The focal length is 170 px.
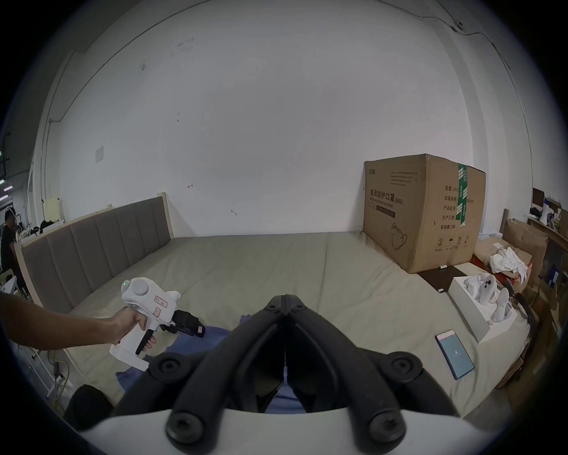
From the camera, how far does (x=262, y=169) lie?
1.06 meters

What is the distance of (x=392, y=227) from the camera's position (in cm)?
73.8

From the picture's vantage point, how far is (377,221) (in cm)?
90.9

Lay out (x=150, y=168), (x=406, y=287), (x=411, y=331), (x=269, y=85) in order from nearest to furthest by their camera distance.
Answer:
1. (x=411, y=331)
2. (x=406, y=287)
3. (x=269, y=85)
4. (x=150, y=168)

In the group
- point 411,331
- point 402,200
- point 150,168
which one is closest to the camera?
point 411,331

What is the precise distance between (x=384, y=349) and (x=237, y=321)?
15.92 inches

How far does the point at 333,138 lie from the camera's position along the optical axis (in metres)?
0.97

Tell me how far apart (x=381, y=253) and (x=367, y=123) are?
2.835ft

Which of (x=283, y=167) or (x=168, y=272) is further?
(x=283, y=167)

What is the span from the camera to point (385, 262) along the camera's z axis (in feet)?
2.26

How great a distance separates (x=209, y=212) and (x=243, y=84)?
38.15 inches

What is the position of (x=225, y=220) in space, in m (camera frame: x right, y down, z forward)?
(-0.421, -0.053, 1.170)

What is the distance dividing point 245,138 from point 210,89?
0.52 metres

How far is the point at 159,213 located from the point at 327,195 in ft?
4.05

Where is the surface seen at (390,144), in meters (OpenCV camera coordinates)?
(0.768, -0.599, 0.948)

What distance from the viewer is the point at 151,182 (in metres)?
1.10

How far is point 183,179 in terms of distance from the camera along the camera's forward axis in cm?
108.9

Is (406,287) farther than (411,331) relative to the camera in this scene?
Yes

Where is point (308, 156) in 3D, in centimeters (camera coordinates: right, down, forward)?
(16.0, -46.1, 101.9)

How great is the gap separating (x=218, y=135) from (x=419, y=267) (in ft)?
4.53

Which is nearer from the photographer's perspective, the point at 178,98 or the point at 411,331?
the point at 411,331

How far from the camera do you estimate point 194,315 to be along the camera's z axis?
43.4 centimetres

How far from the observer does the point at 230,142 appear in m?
1.01
